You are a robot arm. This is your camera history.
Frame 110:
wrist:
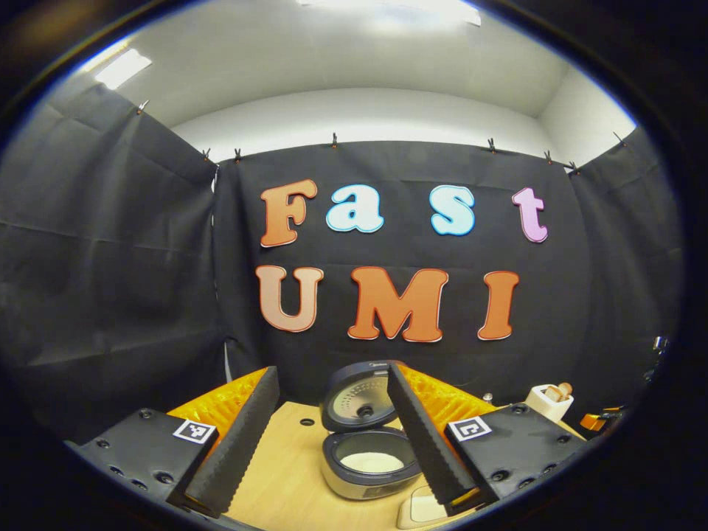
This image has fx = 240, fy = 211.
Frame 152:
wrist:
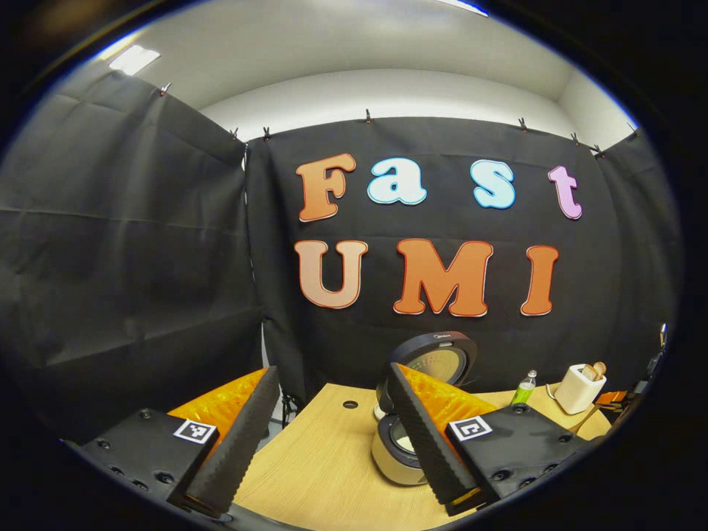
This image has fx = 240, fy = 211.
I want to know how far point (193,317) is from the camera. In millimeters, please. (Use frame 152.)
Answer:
It's roughly 663 millimetres from the lens.
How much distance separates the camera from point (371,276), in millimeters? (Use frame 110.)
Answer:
Its depth is about 909 millimetres.
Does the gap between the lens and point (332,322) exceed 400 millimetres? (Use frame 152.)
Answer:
Yes.
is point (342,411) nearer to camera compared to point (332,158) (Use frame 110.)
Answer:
Yes.
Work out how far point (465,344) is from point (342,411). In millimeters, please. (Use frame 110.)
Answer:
That's roughly 588 millimetres.
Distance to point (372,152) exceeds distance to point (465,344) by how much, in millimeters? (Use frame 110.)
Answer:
The gap is 183 millimetres.
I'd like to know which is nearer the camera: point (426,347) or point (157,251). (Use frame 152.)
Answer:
Point (426,347) sits closer.
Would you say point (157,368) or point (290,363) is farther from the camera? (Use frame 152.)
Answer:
That's point (290,363).
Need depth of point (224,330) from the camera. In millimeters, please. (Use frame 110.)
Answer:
Roughly 1014 millimetres from the viewpoint.
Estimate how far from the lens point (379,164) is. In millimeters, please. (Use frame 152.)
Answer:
Roughly 926 millimetres from the viewpoint.
